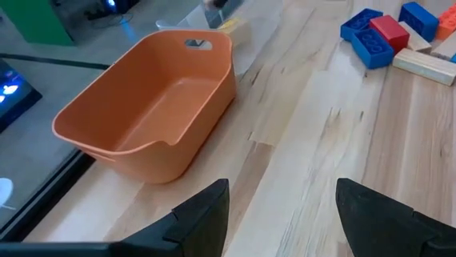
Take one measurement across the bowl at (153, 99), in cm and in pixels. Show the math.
Real span: about 15.6 cm
Edges: (112, 65), (211, 131)
Apparent span = sqrt((211 - 112)^2 + (131 - 65)^2) = 119 px
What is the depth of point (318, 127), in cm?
31.0
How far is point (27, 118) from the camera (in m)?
1.93
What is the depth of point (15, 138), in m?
1.80
